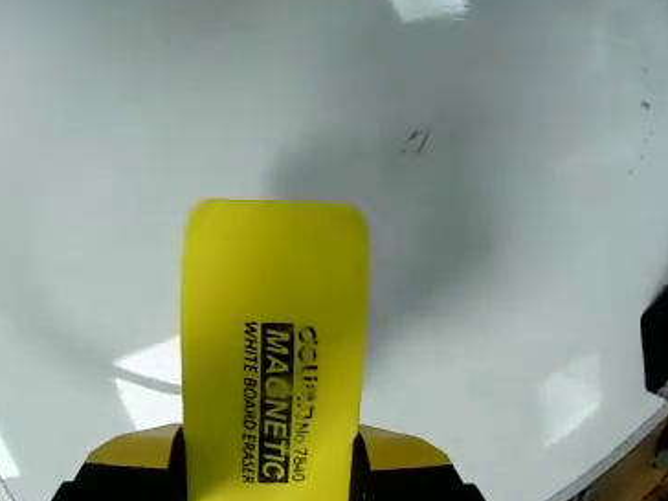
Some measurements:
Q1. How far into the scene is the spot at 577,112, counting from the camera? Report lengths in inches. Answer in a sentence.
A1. Relative to the camera, the spot at 577,112 sits at a depth of 8.1 in.

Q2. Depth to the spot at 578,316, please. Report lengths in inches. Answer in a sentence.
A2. The spot at 578,316 lies at roughly 8.1 in from the camera.

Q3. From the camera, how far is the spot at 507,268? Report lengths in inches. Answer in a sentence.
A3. In camera coordinates, the spot at 507,268 has a depth of 7.8 in.

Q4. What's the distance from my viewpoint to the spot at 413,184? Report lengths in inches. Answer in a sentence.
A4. The z-distance from the camera to the spot at 413,184 is 7.5 in.

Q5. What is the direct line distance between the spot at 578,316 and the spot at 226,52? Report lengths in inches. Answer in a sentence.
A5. The estimated distance from the spot at 226,52 to the spot at 578,316 is 10.0 in.

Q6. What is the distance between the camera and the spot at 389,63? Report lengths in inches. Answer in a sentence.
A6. The image puts the spot at 389,63 at a depth of 7.5 in.

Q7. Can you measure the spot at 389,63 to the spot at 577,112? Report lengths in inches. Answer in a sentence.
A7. The direct distance between the spot at 389,63 and the spot at 577,112 works out to 5.2 in.

